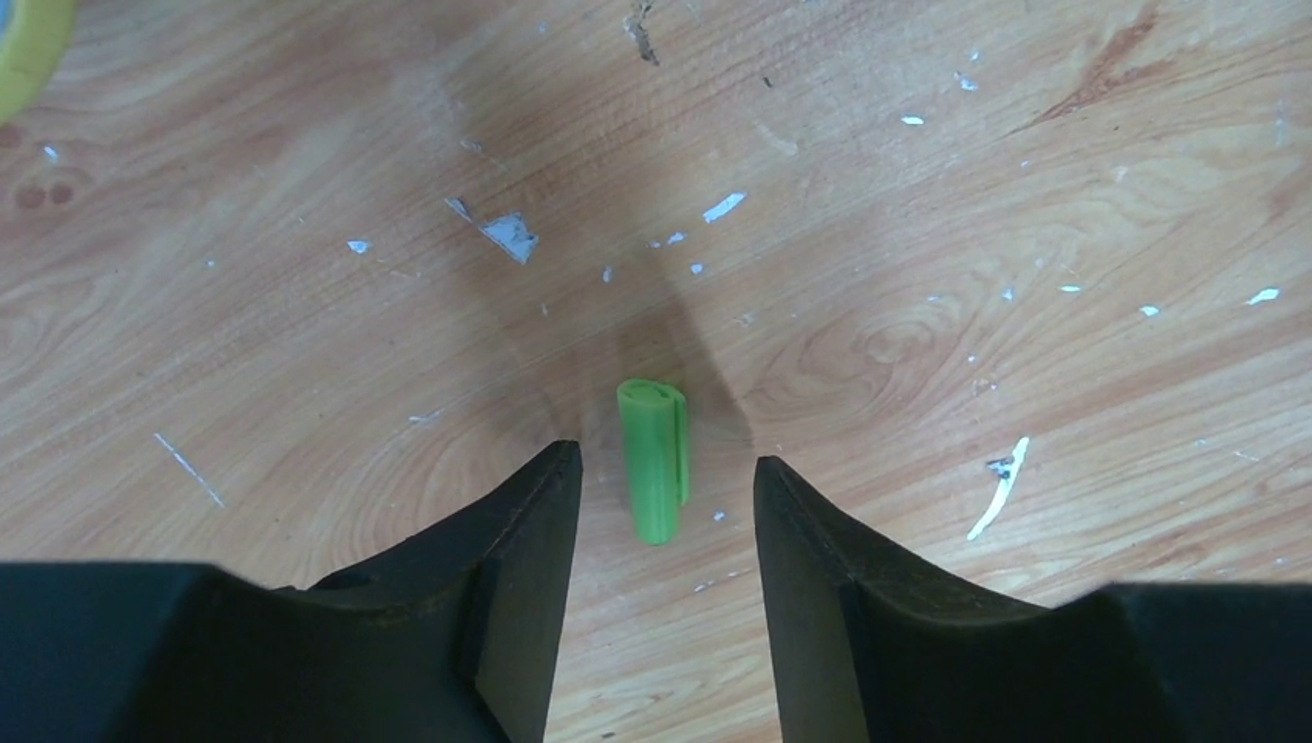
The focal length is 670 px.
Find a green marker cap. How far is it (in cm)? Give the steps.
Location: (653, 406)
Opposite edges: (626, 464), (687, 457)
Apparent size = √((687 - 626)² + (464 - 457)²) = 61 px
Actual size ≈ 1.4 cm
Distance from the camera = focal length · actual size / apparent size = 670 · 1.4 / 61 = 15.4 cm
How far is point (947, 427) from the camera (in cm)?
16.0
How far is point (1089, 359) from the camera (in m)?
0.153
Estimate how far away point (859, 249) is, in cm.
13.5
